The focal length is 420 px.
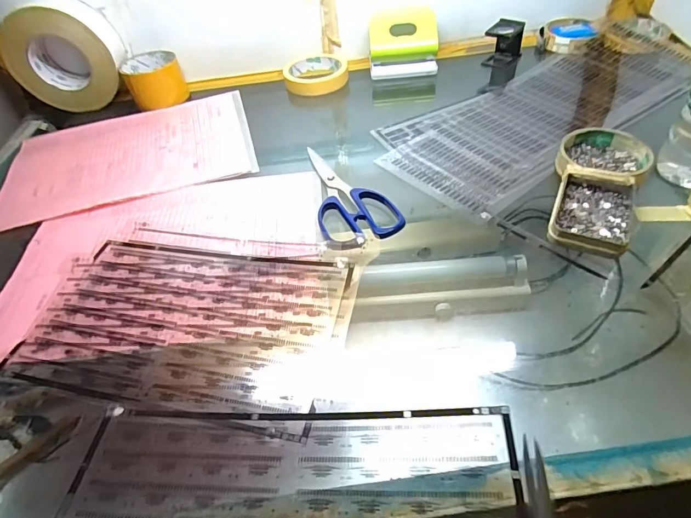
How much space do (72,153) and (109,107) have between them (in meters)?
0.133

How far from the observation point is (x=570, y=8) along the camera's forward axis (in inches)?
26.60

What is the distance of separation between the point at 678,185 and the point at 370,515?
0.429 meters

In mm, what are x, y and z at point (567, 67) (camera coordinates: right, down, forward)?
(313, -270, 589)

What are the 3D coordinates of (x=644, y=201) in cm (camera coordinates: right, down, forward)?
(31.7, -6.1, 44.3)

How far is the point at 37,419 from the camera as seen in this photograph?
47.9 cm

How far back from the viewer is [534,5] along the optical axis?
66.4 cm

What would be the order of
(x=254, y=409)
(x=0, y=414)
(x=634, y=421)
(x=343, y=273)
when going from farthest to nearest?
(x=0, y=414) > (x=634, y=421) > (x=343, y=273) > (x=254, y=409)

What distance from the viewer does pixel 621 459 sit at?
0.835 ft

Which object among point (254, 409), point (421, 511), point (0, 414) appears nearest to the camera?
point (421, 511)

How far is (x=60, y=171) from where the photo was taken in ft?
1.718

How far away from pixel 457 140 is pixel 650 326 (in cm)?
31.6

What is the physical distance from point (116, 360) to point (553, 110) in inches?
21.67

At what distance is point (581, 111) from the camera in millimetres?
518

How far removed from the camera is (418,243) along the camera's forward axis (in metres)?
0.588

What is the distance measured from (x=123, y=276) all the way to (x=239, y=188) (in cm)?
15.3

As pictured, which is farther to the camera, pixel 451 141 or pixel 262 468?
pixel 451 141

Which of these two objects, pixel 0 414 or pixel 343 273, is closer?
pixel 343 273

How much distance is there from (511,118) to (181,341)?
455 mm

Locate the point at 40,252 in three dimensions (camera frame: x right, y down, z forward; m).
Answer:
(-0.306, -0.007, 0.419)

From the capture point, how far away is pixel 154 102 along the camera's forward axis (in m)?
0.607

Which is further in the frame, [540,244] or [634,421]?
[634,421]

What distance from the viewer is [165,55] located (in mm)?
642
